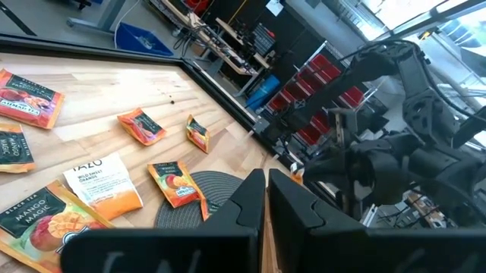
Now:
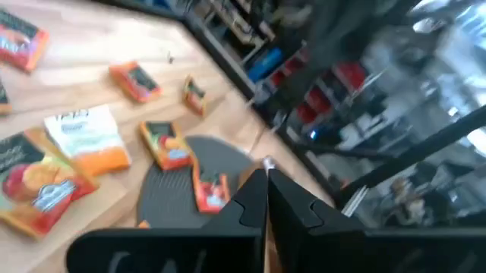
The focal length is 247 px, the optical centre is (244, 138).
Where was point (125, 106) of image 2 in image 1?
[134, 151]
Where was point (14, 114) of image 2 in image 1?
[38, 171]
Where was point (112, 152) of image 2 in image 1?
[125, 195]
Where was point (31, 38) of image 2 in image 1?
[50, 101]
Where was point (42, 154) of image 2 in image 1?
[64, 204]
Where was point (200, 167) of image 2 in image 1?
[207, 201]
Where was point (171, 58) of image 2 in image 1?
[172, 100]
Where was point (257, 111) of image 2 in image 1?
[258, 140]
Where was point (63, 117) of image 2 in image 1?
[80, 169]
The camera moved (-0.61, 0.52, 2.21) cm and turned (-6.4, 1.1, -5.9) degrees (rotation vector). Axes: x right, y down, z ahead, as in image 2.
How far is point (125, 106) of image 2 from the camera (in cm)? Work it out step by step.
In image 1: (134, 151)
Lens distortion: small
Corrected for the turn = (134, 151) rotated by (6.4, -1.1, 5.9) degrees = (129, 112)
Shift in y = 112 − 106 = 6 px, too small to triangulate
Depth by eye ≈ 32.5 cm
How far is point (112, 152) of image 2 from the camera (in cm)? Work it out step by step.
In image 1: (125, 195)
Lens distortion: small
Corrected for the turn = (125, 195) rotated by (6.4, -1.1, 5.9) degrees = (117, 154)
Shift in x = 117 − 112 = 5 px, too small to triangulate
Depth by eye ≈ 25.7 cm
